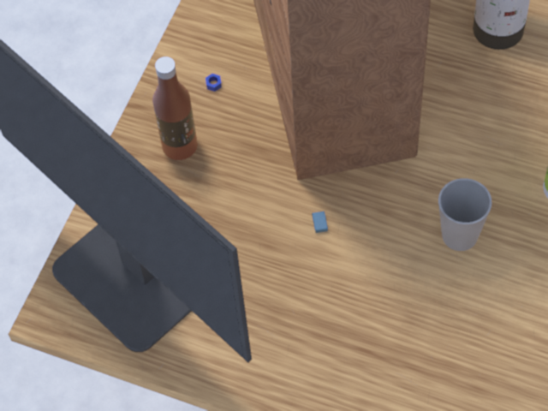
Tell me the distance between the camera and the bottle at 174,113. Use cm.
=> The distance from the camera to the bottle at 174,113 is 228 centimetres.
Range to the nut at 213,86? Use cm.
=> The distance between the lens and the nut at 213,86 is 245 centimetres.
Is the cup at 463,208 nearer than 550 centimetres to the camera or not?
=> Yes.
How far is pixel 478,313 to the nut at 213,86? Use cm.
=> As the crow flies, pixel 478,313 to the nut at 213,86 is 60 centimetres.
